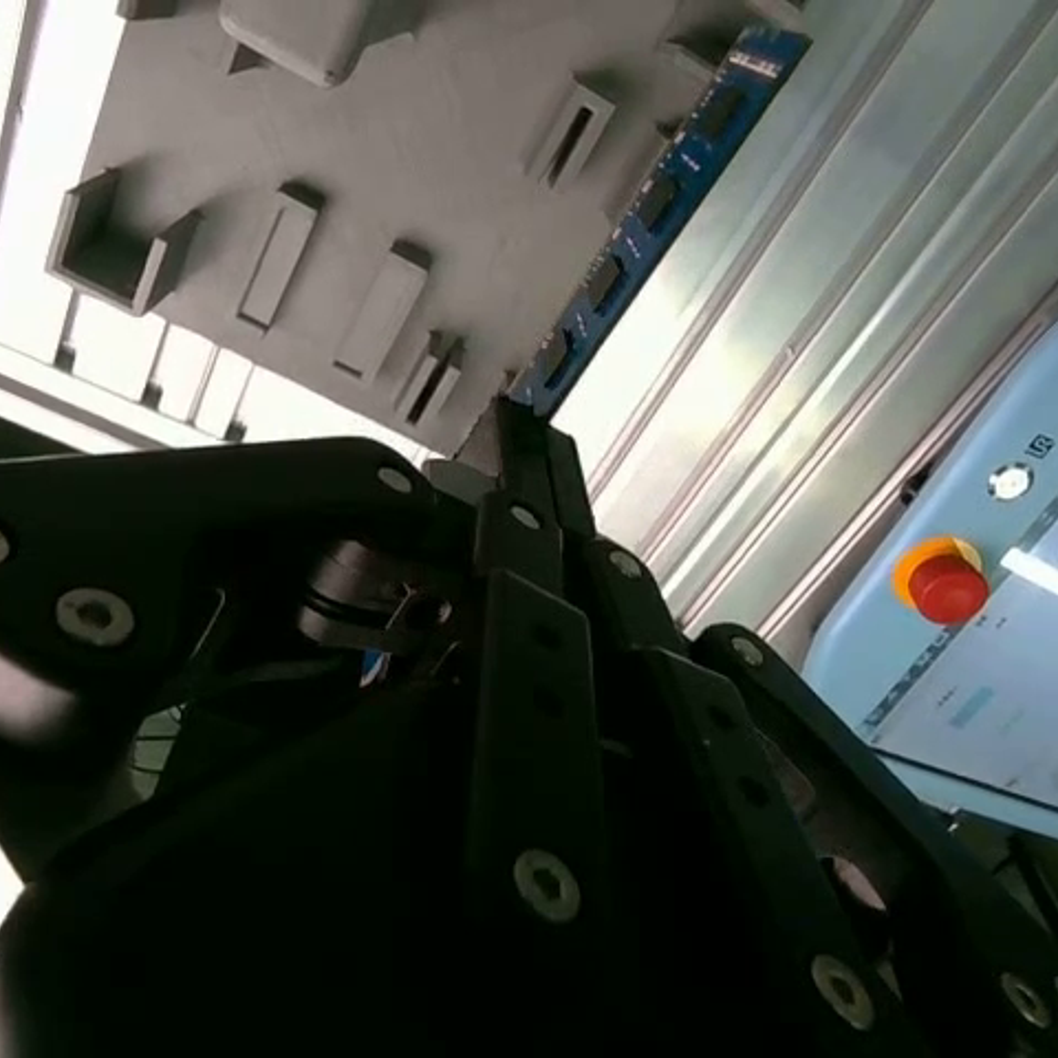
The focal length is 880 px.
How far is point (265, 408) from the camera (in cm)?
39.2
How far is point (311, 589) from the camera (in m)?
0.108
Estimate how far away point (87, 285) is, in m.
0.317
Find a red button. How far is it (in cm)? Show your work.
Location: (951, 589)
Edges: (921, 563), (974, 616)
Apparent span = √((974 - 921)² + (616 - 563)²) = 75 px
Real span ≈ 3.1 cm
Depth = focal length × real span / apparent span = 880 × 3.1 / 75 = 36.4 cm
